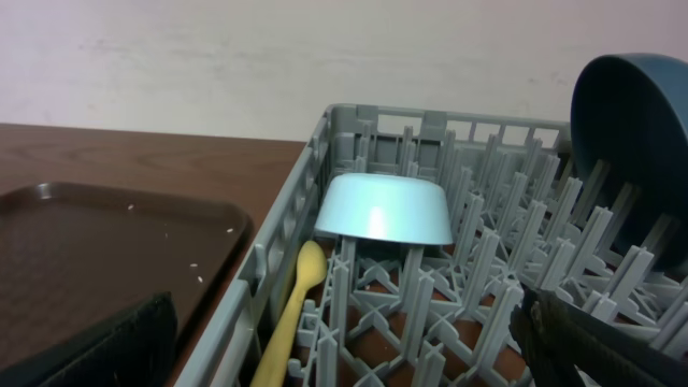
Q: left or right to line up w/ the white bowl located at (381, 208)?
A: It's right for the white bowl located at (381, 208).
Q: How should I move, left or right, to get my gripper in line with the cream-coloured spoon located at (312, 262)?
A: I'm going with left.
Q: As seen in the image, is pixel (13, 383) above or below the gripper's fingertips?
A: In the image, pixel (13, 383) is below the gripper's fingertips.
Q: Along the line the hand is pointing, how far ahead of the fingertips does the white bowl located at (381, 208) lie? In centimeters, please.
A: Looks like 15.5cm.
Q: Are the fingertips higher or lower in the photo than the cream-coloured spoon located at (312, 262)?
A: The fingertips are lower in the photo.
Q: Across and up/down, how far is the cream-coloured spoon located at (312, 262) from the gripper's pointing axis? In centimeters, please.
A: Move the gripper 2.6cm left and 11.0cm down.
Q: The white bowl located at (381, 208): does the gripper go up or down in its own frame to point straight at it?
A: You'd move down.
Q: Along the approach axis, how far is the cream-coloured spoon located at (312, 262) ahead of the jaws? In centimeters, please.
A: 17.8cm ahead.
